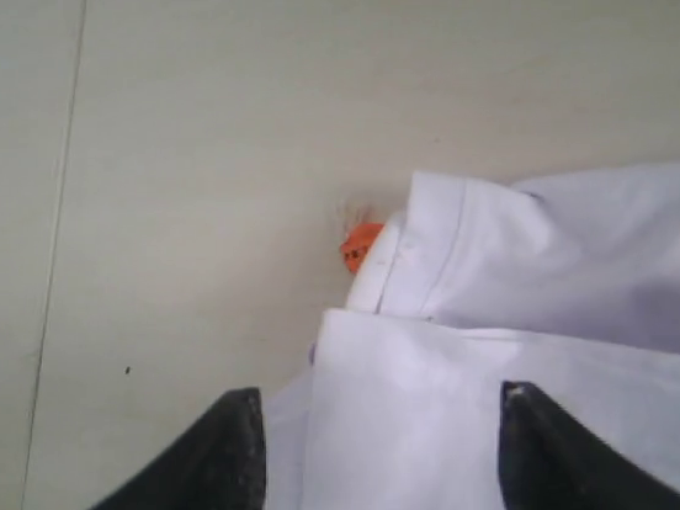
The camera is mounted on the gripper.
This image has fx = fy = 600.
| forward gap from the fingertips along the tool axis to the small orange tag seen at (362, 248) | 136 mm |
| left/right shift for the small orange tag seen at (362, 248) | 5 mm left |
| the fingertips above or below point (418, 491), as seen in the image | above |
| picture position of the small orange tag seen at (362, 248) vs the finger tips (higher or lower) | higher |
